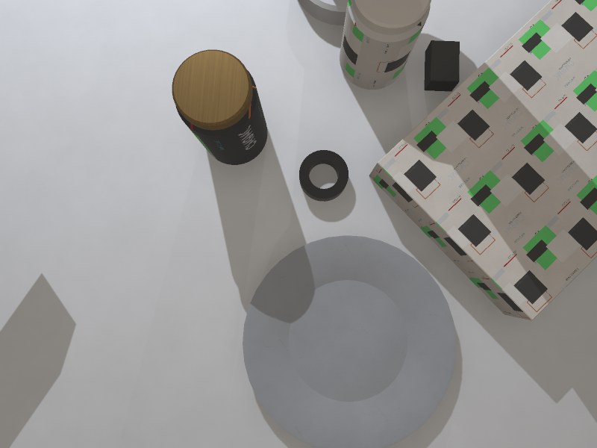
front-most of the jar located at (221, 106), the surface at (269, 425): the jar located at (221, 106)
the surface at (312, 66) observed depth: 51.1 centimetres
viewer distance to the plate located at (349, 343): 47.3 centimetres
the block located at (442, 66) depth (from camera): 48.0 centimetres
